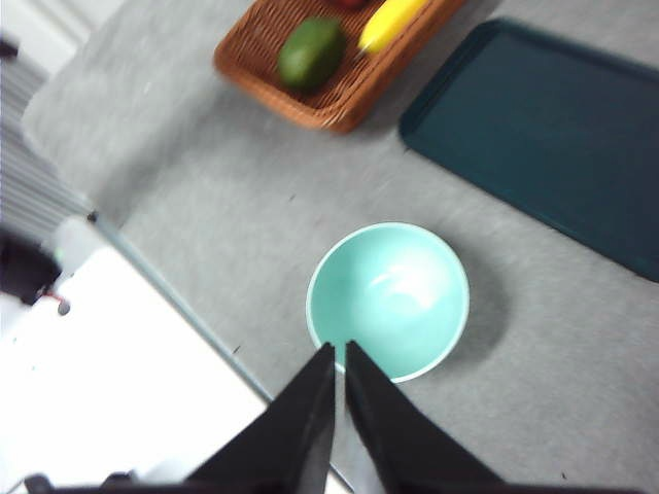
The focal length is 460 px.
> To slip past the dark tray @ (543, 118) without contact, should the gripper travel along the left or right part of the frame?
Left.
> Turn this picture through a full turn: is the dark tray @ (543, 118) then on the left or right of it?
Right.
